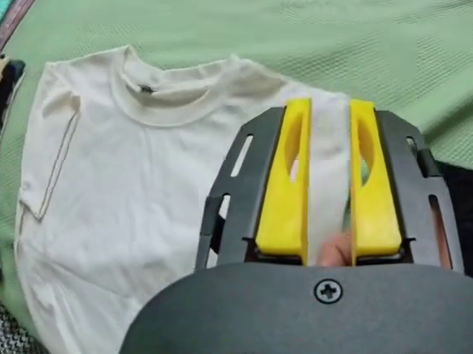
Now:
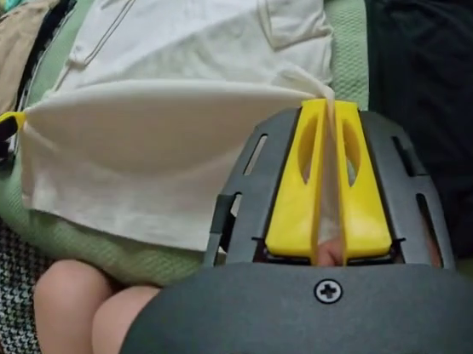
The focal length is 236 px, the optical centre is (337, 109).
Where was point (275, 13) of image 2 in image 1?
hidden
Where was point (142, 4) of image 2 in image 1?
[88, 133]
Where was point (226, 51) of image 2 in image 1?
hidden
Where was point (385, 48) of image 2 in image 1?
hidden
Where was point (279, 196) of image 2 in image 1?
moved
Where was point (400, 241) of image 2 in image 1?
on the gripper
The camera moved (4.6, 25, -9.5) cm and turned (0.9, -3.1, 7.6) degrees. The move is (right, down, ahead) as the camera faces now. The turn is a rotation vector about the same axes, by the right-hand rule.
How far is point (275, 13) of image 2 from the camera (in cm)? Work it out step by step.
In image 1: hidden, so can't triangulate
Depth by eye ≈ 27.4 cm
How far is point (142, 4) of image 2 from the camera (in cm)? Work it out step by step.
In image 1: (88, 133)
Lens distortion: too large to triangulate
Depth by eye ≈ 30.1 cm
